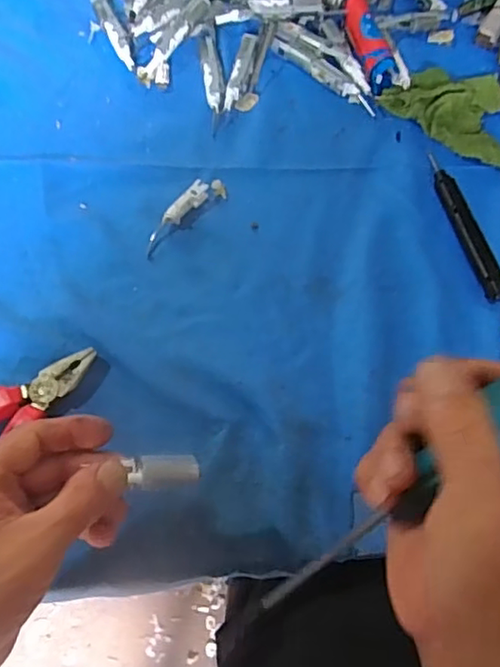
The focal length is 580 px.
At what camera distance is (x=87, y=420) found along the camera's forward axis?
0.34 m

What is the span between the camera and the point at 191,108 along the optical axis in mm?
580

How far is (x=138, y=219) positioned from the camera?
0.52 m

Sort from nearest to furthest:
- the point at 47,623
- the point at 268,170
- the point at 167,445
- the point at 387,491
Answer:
the point at 387,491 → the point at 167,445 → the point at 268,170 → the point at 47,623

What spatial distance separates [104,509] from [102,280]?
227 millimetres

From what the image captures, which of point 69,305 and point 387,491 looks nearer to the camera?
point 387,491

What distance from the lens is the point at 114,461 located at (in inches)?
13.02

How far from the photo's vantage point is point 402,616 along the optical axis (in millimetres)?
272

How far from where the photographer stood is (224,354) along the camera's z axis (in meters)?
0.46

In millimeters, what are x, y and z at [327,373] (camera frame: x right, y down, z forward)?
(61, 31, 457)

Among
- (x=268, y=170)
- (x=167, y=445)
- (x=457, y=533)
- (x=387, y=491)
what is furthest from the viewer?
(x=268, y=170)

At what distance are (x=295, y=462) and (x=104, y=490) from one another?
15.6 cm

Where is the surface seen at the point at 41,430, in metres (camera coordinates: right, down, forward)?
(-0.117, 0.054, 0.325)

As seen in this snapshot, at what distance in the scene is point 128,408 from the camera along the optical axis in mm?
437

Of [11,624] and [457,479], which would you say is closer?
[457,479]

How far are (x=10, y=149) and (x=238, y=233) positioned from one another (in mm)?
230

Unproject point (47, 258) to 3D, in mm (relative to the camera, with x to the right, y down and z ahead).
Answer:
(-171, -64, 494)

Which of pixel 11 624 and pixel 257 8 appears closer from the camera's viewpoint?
pixel 11 624

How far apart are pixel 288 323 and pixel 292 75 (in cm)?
29.1

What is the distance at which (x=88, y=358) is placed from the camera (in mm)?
440

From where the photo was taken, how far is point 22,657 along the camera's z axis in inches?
36.92

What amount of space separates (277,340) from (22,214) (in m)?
0.25

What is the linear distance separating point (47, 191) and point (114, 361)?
0.18 meters
